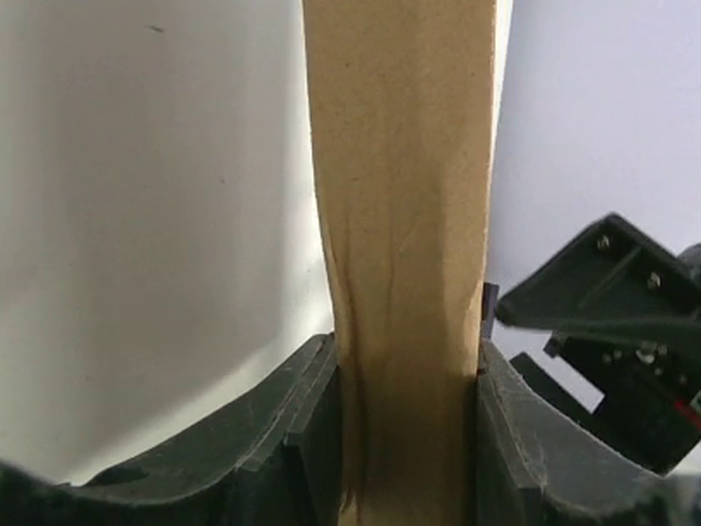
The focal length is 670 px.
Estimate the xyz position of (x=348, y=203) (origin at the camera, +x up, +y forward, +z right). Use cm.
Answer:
(1.0, 11.4, 0.0)

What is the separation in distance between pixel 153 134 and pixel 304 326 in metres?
0.15

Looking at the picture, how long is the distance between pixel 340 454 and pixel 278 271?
0.19m

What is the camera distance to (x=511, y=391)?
102 millimetres

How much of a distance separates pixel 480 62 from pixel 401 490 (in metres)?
0.08

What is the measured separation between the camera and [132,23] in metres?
0.19

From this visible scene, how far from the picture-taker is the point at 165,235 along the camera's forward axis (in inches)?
8.81

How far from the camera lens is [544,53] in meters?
0.75

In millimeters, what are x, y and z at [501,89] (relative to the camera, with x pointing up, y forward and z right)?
(205, 780, 179)

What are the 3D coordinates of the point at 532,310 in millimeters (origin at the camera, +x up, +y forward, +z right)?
(-21, 281, 78)

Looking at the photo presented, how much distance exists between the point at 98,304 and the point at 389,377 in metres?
0.11

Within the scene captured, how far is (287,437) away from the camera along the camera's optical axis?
0.09 metres

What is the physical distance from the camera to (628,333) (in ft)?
0.90

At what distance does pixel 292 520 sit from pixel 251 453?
0.01 meters

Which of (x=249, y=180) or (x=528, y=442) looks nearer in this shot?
(x=528, y=442)

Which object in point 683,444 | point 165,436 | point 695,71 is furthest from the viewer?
point 695,71

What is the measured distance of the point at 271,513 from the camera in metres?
0.07

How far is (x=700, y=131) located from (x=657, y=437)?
20.23 inches

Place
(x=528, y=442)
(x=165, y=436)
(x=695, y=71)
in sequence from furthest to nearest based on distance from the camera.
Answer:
(x=695, y=71) → (x=165, y=436) → (x=528, y=442)

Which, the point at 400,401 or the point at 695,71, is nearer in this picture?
the point at 400,401

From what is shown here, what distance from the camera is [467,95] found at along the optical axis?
0.10m

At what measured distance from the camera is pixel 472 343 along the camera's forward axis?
120 mm

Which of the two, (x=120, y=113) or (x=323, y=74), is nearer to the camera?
(x=323, y=74)
